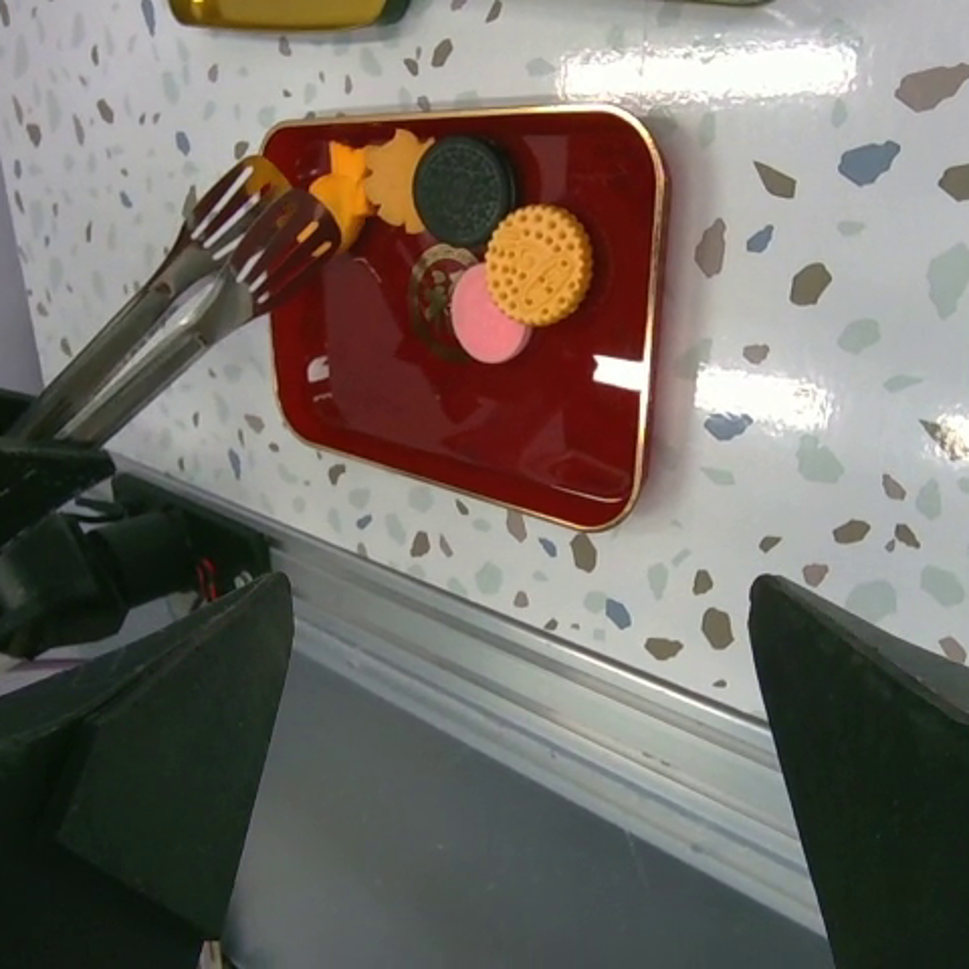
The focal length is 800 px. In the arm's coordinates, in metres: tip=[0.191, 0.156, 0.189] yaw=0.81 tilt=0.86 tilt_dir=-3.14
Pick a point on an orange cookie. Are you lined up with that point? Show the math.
Orange cookie: at (540, 251)
Going straight down, the gripper lands at: (838, 430)
Offset right in the image ≈ -0.119 m
Offset up in the image ≈ 0.062 m
Image right, in the arm's axes = (cos(yaw), sin(yaw)) = (cos(0.81), sin(0.81)) = (0.689, 0.724)
Image up, in the arm's axes = (-sin(yaw), cos(yaw)) = (-0.724, 0.689)
Move = offset right · image right + offset up · image up = -0.119 · (0.689, 0.724) + 0.062 · (-0.724, 0.689) = (-0.127, -0.043) m
Goal = tip + move = (0.191, 0.156) + (-0.127, -0.043) = (0.064, 0.113) m
Distance to move = √((-0.127)² + (-0.043)²) = 0.134 m
Lined up (within 0.02 m)? 0.134 ≥ 0.02, so no
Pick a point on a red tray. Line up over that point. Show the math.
Red tray: at (540, 435)
Going straight down, the gripper lands at: (838, 430)
Offset right in the image ≈ -0.133 m
Offset up in the image ≈ -0.019 m
Image right, in the arm's axes = (cos(yaw), sin(yaw)) = (cos(0.81), sin(0.81)) = (0.689, 0.724)
Image up, in the arm's axes = (-sin(yaw), cos(yaw)) = (-0.724, 0.689)
Move = offset right · image right + offset up · image up = -0.133 · (0.689, 0.724) + (-0.019) · (-0.724, 0.689) = (-0.078, -0.109) m
Goal = tip + move = (0.191, 0.156) + (-0.078, -0.109) = (0.113, 0.047) m
Distance to move = √((-0.078)² + (-0.109)²) = 0.134 m
Lined up before the move (within 0.02 m)? 0.134 ≥ 0.02, so no
